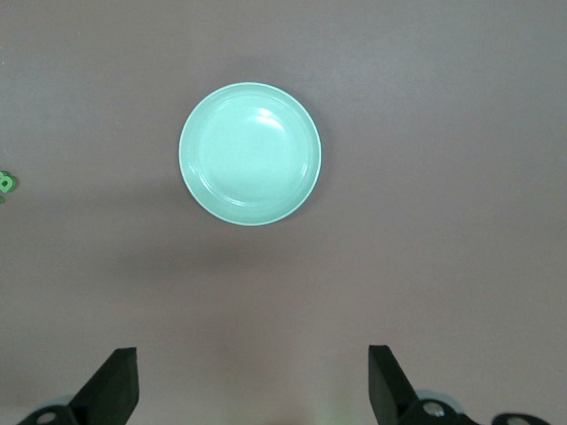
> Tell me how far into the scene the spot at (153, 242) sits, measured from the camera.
23 inches
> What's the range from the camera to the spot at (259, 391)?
26 inches
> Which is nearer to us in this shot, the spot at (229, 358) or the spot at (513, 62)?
The spot at (513, 62)
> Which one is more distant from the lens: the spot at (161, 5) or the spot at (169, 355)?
The spot at (169, 355)
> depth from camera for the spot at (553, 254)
23 inches
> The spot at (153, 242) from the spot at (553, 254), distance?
24 inches
